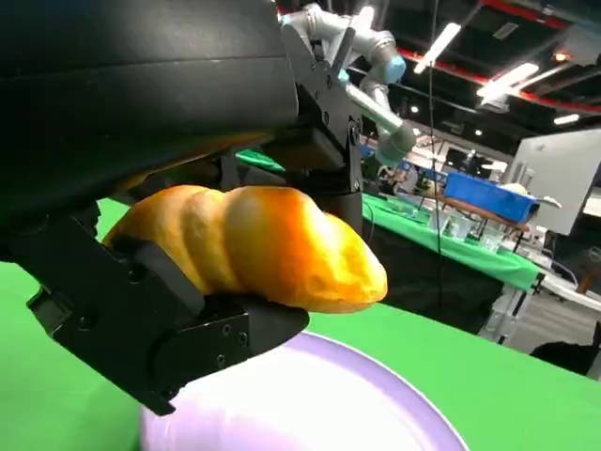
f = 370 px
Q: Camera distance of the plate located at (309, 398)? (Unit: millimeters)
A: 264 millimeters
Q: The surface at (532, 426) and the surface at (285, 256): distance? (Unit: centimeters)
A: 35.9 centimeters
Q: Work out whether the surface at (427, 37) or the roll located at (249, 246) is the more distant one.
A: The surface at (427, 37)
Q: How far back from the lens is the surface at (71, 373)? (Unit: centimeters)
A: 21.9 centimeters
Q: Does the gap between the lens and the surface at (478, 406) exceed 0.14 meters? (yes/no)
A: Yes
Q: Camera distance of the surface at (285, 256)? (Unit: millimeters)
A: 110 millimeters
